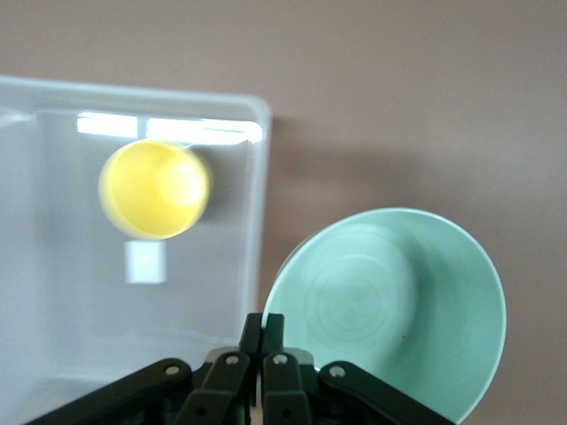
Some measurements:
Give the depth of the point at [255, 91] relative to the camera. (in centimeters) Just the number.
32.9
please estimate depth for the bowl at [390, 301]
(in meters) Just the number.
0.218
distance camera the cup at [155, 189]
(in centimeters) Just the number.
33.3
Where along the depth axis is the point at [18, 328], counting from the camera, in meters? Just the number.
0.339
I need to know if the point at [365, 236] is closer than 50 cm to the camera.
Yes
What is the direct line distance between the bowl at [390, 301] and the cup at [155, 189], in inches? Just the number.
9.4
